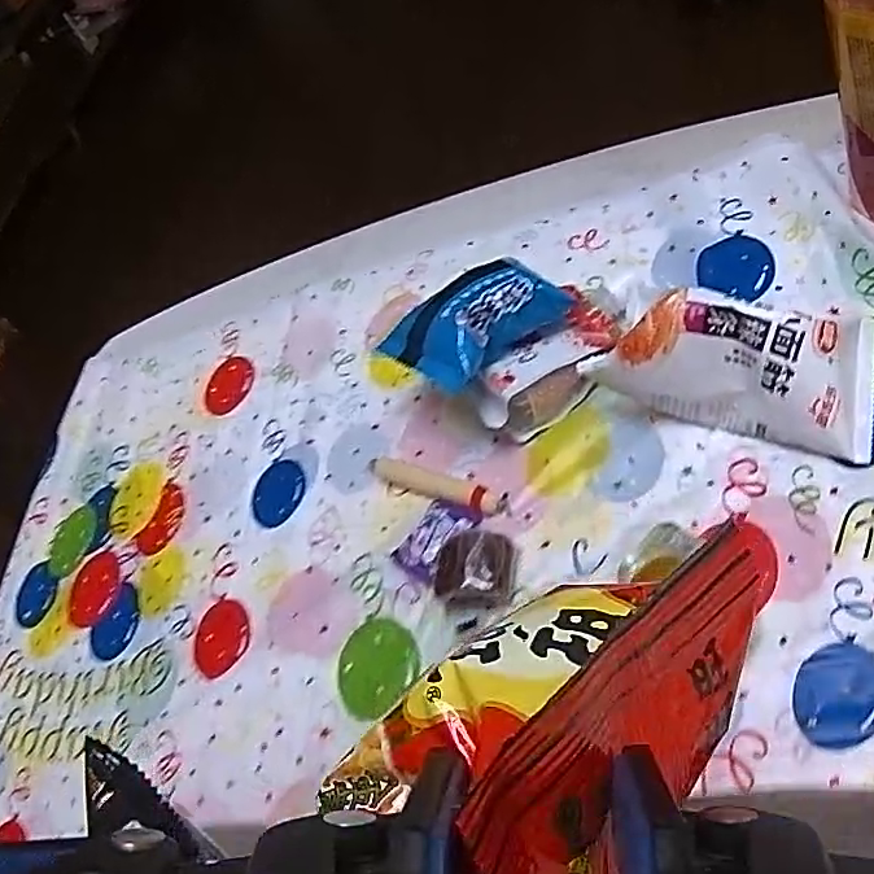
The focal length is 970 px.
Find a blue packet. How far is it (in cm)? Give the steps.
Location: (499, 305)
Opposite edges: (411, 368), (540, 278)
Apparent size = √((540 - 411)² + (368 - 278)²) = 157 px
Actual size ≈ 7.5 cm
Distance = focal length × actual size / apparent size = 970 × 7.5 / 157 = 46.3 cm
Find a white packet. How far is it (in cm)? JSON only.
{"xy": [781, 375], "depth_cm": 40.6}
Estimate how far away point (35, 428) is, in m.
2.011
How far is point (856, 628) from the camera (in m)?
0.373
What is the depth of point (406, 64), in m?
2.177
